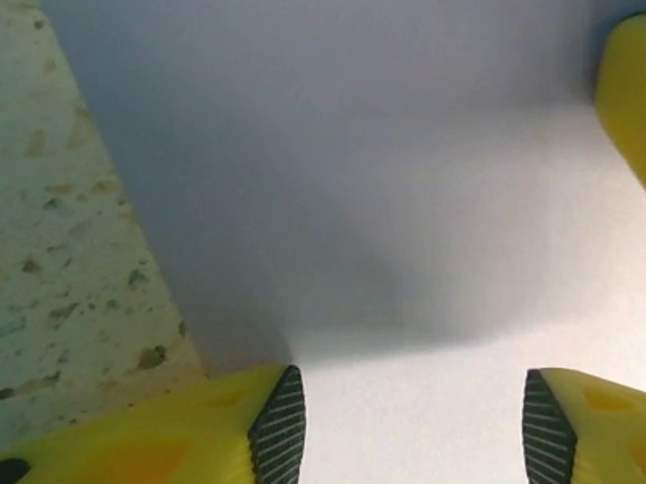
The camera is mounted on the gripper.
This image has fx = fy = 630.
What's the sideways correction so the jaws line up with the paper sheet at pixel [371, 70]? Answer: 0.6 centimetres left
Along the viewing direction, how far away is the paper sheet at pixel [371, 70]? Answer: 8.6 centimetres
